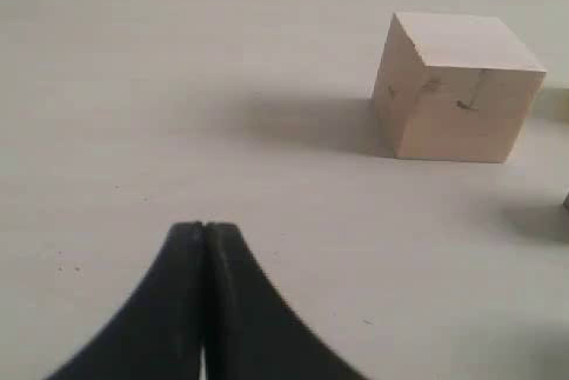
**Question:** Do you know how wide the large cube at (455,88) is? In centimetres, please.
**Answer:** 11.4 cm

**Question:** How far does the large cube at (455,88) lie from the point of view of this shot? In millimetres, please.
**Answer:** Looks like 386 mm.

